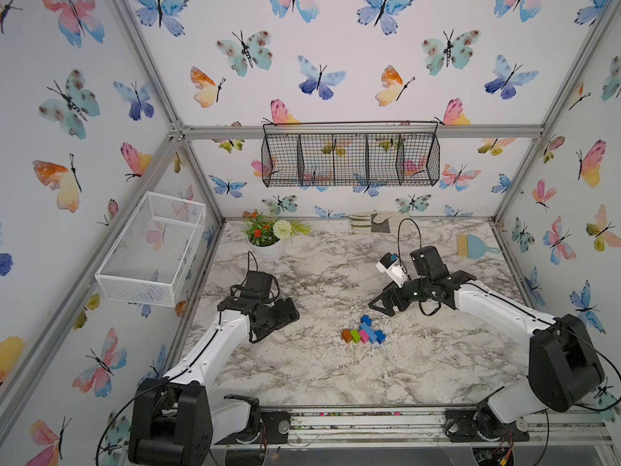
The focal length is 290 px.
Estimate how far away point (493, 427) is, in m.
0.666
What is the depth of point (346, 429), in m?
0.759
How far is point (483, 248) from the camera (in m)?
1.135
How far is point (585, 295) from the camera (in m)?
0.817
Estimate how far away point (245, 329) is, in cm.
58.1
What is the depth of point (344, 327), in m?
0.931
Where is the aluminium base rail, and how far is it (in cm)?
(373, 428), 76.4 cm
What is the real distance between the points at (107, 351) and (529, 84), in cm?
134.0
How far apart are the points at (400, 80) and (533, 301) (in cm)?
87.3
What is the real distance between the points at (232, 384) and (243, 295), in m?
0.328
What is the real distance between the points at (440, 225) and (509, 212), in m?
0.293
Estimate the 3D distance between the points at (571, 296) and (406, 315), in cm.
48.9
